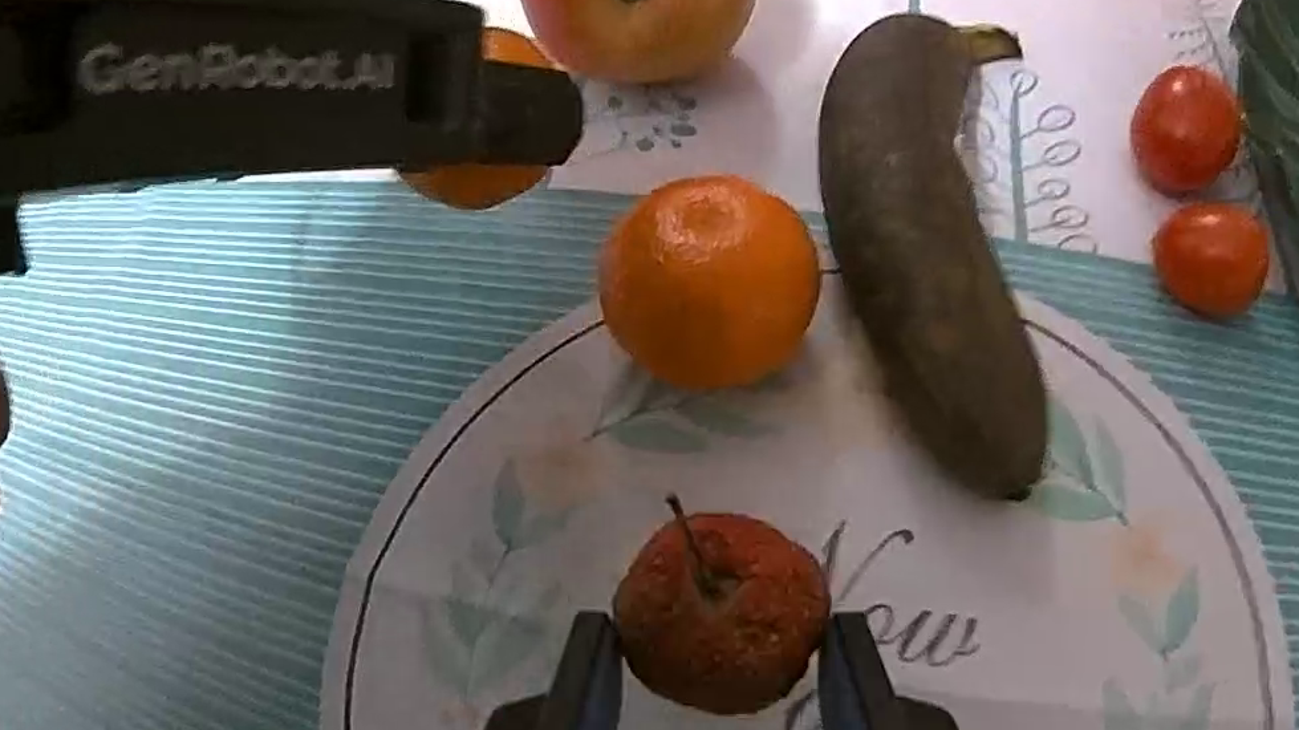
A grasp on the wrinkled red fruit requires a jaw opening of about 3 centimetres.
The estimated depth of the wrinkled red fruit from the camera is 11 centimetres.
